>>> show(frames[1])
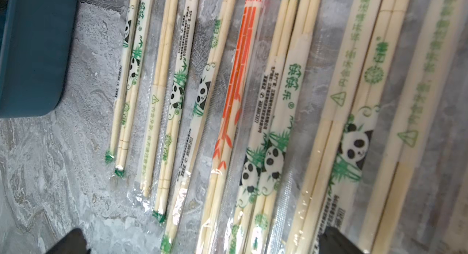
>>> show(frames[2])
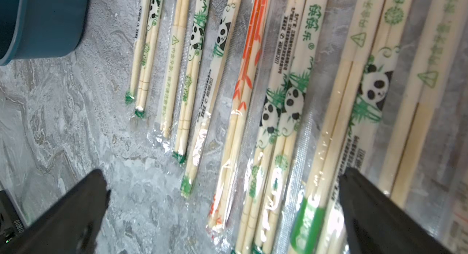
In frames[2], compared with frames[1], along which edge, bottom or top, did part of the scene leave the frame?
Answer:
Top.
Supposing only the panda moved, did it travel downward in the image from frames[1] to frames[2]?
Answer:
No.
